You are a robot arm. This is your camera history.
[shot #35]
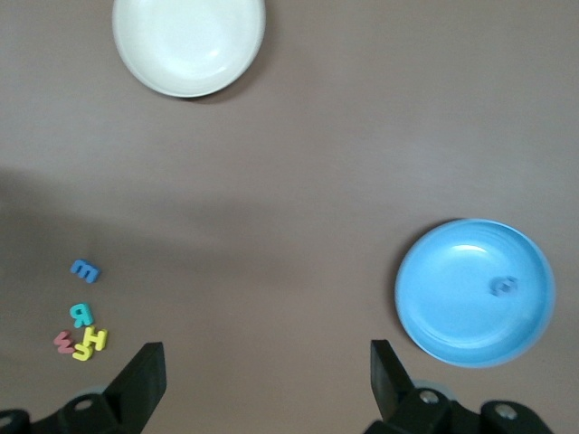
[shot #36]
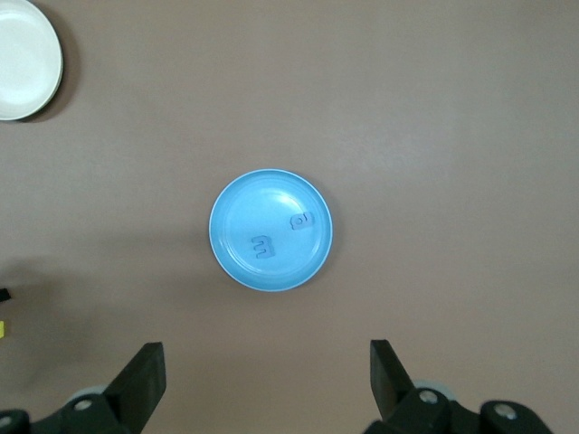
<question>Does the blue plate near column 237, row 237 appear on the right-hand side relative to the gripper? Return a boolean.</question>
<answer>false</answer>
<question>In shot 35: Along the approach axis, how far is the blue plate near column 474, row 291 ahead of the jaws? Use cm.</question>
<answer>about 29.7 cm</answer>
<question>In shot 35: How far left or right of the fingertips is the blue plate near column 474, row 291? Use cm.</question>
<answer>right 26.1 cm</answer>
